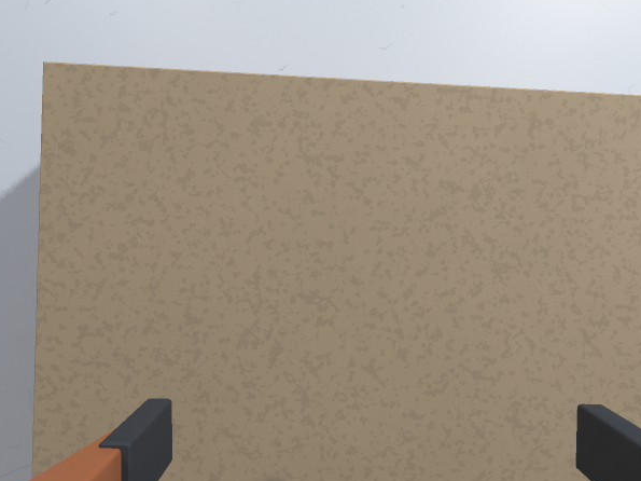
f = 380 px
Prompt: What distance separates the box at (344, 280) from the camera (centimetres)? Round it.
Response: 15

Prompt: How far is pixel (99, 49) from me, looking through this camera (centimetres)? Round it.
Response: 19

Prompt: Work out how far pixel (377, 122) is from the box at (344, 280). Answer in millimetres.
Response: 62

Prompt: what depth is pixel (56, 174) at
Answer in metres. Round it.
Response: 0.14

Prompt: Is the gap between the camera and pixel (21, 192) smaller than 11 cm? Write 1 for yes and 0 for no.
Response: 0

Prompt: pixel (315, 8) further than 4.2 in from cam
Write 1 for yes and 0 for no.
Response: 1

